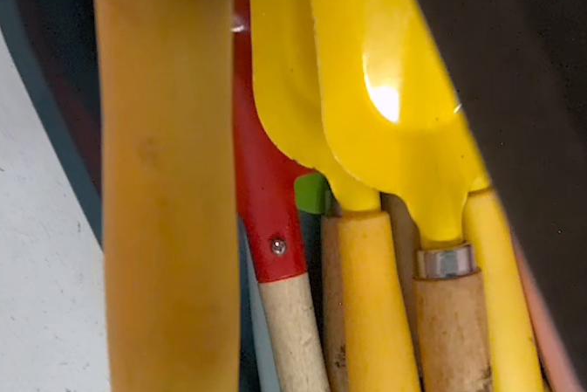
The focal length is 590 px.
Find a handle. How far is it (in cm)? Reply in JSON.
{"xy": [194, 261], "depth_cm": 10.1}
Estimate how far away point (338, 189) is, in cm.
18.2
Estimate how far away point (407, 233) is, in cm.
18.7
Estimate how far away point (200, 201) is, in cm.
9.8
